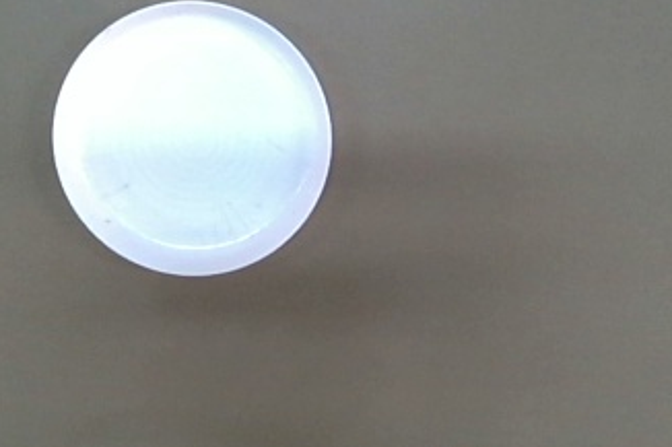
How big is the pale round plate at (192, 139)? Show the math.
True span ≈ 18.5 cm
Opposite edges: (52, 138), (330, 138)
Span in the image = 330 - 52 = 278 px
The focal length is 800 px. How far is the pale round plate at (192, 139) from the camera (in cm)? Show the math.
Distance from the camera = focal length · true span / span in the image = 800 · 18.5 / 278 = 53.2 cm
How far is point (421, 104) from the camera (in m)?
0.541
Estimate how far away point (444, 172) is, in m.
0.551
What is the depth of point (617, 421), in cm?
59.1
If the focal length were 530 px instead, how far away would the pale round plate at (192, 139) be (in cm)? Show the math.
Distance from the camera = focal length · true span / span in the image = 530 · 18.5 / 278 = 35.3 cm
